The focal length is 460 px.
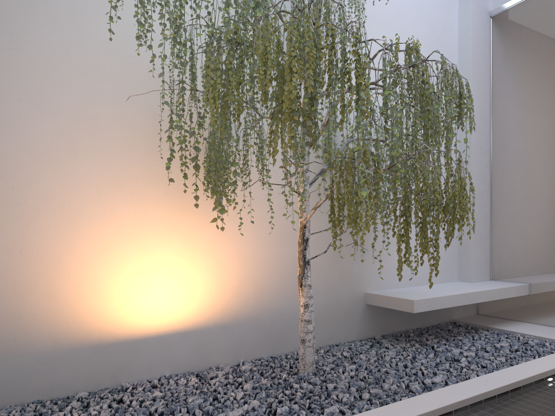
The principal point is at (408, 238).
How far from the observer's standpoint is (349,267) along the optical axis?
3.98m

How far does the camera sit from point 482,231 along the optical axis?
187 inches

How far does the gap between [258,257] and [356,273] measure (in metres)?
0.90

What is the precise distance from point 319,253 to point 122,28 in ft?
6.71

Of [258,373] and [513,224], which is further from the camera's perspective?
[513,224]

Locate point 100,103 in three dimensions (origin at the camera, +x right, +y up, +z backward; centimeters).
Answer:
(-193, 85, -285)

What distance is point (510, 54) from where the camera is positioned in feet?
15.1

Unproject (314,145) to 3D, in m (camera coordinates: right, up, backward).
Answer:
(-0.46, 0.46, -2.26)

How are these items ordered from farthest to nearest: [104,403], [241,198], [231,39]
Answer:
[241,198] → [104,403] → [231,39]

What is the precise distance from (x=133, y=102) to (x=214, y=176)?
3.49 ft

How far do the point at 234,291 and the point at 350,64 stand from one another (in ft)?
6.47

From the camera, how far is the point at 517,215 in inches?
179

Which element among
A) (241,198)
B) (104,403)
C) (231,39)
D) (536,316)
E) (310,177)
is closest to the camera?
(231,39)

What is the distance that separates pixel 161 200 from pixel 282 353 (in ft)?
4.78

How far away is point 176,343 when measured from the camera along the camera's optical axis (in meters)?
3.13

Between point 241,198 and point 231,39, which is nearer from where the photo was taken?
point 231,39

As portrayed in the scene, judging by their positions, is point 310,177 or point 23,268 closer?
point 23,268

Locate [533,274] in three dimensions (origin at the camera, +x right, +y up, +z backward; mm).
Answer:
(1243, -349, -4409)

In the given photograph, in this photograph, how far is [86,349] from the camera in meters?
2.82

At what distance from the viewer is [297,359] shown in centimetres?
348

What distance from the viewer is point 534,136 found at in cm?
438

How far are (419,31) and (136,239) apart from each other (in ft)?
10.2

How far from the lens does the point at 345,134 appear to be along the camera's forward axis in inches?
155
